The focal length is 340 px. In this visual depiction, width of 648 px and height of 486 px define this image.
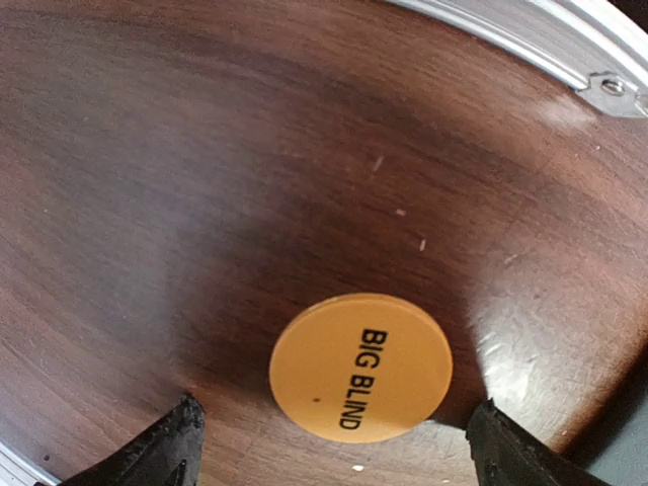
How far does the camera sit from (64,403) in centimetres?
10.0

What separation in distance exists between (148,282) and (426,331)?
7.3cm

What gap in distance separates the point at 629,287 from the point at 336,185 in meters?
0.093

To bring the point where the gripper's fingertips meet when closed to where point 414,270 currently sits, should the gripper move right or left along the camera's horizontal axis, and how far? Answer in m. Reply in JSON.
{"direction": "right", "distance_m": 0.018}

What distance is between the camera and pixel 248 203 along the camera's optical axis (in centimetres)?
7.4

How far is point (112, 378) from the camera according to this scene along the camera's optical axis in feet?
0.304

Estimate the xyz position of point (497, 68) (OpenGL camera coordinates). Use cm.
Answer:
(3.7, 4.2, -6.3)

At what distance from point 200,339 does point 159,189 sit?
0.134 feet

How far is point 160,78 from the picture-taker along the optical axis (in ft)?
0.216

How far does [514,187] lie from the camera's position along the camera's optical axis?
7.1cm

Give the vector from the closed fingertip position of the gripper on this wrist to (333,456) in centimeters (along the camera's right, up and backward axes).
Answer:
(-0.1, -1.3, -0.4)

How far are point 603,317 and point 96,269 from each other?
0.493 feet

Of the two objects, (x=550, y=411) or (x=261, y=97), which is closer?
(x=261, y=97)

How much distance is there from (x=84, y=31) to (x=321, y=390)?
11.7 centimetres

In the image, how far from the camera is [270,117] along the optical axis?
0.225 ft

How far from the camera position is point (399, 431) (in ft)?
0.289

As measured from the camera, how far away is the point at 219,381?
9.0 centimetres

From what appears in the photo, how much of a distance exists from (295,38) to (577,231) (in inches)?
3.26

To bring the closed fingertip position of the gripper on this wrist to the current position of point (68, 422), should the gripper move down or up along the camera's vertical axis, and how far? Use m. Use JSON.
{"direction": "down", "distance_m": 0.021}

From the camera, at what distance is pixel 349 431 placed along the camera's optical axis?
0.088m

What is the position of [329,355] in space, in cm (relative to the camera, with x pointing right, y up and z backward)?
(-0.1, -2.5, -8.1)

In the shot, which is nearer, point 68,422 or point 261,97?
point 261,97

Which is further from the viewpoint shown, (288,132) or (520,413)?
(520,413)

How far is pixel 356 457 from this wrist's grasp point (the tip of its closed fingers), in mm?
16

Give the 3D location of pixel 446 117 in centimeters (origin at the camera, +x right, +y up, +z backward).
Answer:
(2.4, 2.9, -6.7)
